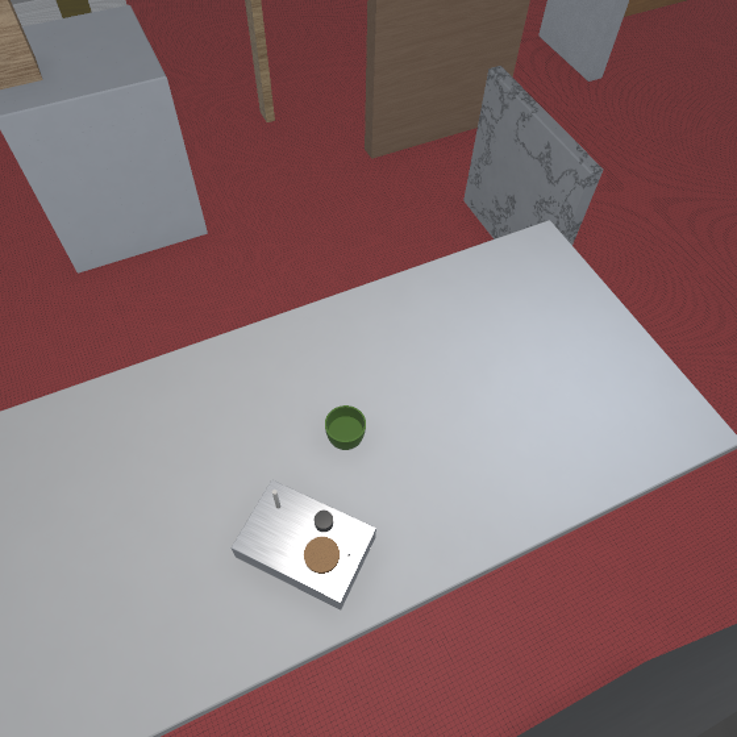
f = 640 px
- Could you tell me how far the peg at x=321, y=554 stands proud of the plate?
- 0.008m.
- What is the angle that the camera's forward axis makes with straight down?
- 33 degrees.
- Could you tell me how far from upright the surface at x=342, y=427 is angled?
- 90 degrees.
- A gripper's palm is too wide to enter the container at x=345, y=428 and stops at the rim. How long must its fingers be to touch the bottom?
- 0.027m.
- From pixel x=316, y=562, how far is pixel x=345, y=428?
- 0.231m.
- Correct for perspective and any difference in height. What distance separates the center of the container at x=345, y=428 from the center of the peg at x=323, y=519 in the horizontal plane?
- 0.164m.
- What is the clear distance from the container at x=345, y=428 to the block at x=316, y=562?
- 0.100m.
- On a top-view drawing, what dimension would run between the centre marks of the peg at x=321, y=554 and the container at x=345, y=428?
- 0.209m.
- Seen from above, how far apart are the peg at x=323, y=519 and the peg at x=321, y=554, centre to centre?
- 0.045m.
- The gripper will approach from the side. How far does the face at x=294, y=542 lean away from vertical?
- 90 degrees.
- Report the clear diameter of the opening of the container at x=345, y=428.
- 0.059m.
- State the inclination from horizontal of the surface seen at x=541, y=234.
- 0 degrees.
